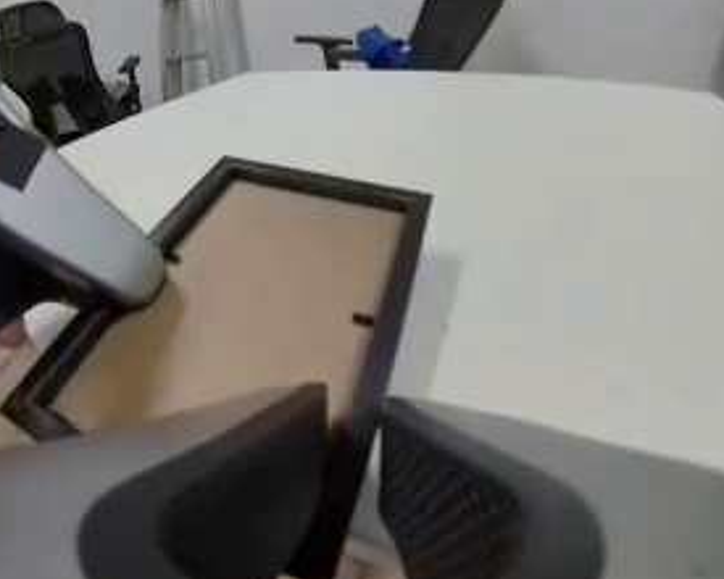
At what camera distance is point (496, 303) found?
0.19 metres

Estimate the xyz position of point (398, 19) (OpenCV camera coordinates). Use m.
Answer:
(0.211, -1.428, 1.795)

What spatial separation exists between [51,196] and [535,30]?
2253 mm

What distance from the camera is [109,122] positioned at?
1.67 metres

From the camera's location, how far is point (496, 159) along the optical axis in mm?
310

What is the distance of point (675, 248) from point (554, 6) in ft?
6.89

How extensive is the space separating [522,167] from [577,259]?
0.400 feet

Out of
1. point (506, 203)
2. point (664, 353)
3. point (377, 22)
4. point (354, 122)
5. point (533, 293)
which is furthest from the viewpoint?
point (377, 22)

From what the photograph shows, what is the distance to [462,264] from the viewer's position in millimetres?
216

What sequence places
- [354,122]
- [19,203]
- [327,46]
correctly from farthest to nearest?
[327,46], [354,122], [19,203]

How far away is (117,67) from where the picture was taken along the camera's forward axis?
2.28m

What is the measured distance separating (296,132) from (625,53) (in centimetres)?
216.0

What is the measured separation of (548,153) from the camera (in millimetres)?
310

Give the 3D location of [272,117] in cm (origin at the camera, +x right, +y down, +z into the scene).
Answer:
(-11.1, -20.9, 44.8)

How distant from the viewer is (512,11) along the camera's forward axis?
5.362 ft

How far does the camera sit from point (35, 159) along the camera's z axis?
102 mm

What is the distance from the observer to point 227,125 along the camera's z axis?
1.422ft

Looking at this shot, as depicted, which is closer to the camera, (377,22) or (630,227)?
(630,227)

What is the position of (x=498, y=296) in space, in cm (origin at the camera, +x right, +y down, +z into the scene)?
(6.8, 0.5, 19.4)

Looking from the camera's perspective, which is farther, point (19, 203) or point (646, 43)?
point (646, 43)

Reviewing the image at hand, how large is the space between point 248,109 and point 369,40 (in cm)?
68.3

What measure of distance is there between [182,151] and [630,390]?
42.1 cm

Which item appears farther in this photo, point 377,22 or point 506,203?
point 377,22
